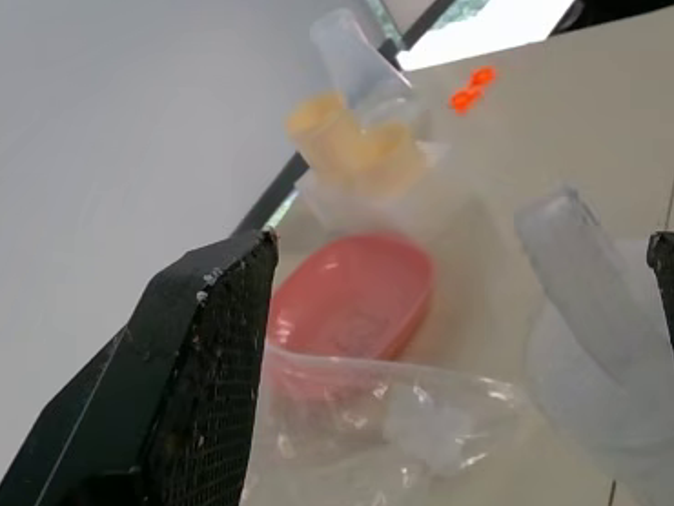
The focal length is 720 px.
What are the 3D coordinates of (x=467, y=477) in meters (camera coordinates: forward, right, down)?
(0.393, 0.071, 0.122)

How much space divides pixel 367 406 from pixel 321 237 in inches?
9.24

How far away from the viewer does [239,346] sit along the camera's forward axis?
0.085 m

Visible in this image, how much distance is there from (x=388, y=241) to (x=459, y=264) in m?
0.055

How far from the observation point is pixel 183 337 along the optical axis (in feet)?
0.230

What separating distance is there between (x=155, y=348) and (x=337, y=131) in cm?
50.2

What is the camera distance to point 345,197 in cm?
55.5

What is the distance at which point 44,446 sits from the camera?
65mm

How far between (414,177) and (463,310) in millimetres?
109

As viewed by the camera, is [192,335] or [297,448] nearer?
[192,335]

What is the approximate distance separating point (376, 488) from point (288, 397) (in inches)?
3.01

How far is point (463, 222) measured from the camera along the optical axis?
552mm

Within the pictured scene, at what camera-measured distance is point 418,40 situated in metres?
1.105

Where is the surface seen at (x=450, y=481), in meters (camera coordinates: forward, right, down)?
(0.397, 0.063, 0.125)

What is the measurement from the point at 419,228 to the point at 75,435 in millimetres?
474

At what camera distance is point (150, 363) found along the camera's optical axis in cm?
6.9

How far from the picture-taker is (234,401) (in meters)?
0.082

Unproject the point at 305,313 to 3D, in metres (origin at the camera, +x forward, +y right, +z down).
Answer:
(0.526, -0.022, 0.043)

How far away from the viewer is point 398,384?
15.73 inches
